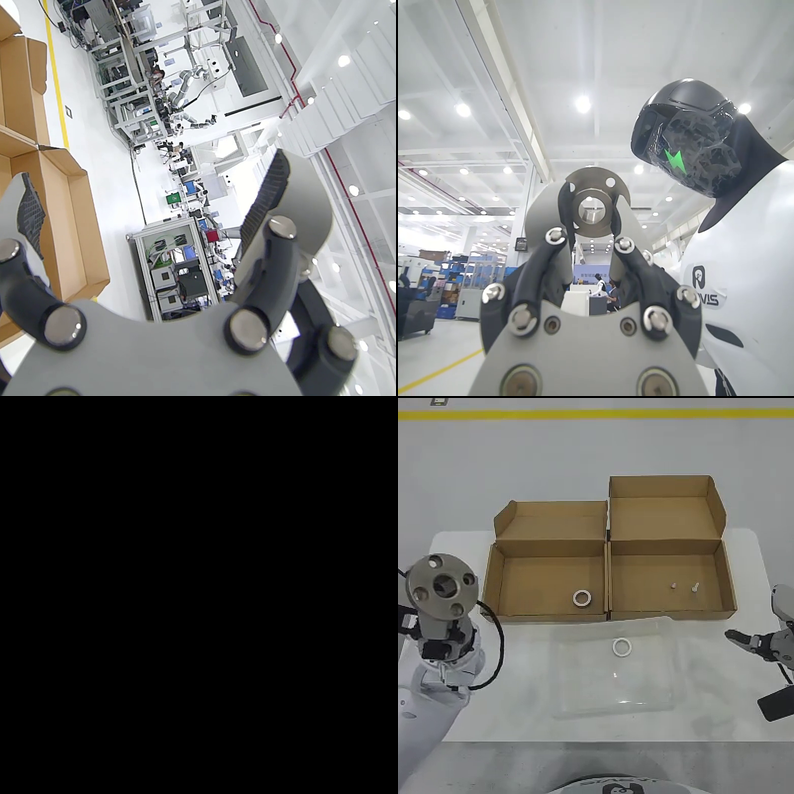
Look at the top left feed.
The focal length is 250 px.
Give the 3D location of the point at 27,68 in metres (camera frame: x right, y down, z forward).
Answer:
(-0.399, -0.296, 0.477)

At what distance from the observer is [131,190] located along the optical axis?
148.53 inches

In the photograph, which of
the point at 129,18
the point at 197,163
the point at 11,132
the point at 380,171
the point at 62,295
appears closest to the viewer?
the point at 11,132

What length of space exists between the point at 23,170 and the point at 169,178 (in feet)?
19.931

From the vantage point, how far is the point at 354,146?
4.579 meters

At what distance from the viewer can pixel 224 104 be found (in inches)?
227.01

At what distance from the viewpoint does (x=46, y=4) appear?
2.268 metres

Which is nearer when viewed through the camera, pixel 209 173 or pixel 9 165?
pixel 9 165

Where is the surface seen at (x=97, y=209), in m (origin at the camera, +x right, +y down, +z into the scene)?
(-1.040, 0.123, 2.404)

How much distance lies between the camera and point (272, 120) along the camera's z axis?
20.281 feet

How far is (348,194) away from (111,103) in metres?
4.982

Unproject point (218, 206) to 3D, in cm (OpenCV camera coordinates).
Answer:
(44.1, 19.7, 633.1)

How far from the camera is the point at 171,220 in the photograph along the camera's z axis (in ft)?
10.605

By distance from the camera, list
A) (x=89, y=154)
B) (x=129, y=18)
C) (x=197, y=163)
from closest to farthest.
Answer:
1. (x=89, y=154)
2. (x=129, y=18)
3. (x=197, y=163)

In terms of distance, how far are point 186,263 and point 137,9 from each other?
12.193 feet

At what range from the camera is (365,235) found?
17.850ft

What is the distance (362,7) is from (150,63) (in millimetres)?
3229

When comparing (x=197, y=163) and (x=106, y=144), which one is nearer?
(x=106, y=144)

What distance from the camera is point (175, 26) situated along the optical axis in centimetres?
505.7

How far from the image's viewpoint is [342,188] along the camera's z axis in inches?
211.22

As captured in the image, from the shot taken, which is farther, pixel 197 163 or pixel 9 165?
pixel 197 163

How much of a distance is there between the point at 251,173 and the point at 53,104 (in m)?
5.055

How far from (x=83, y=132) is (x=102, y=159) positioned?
0.452m
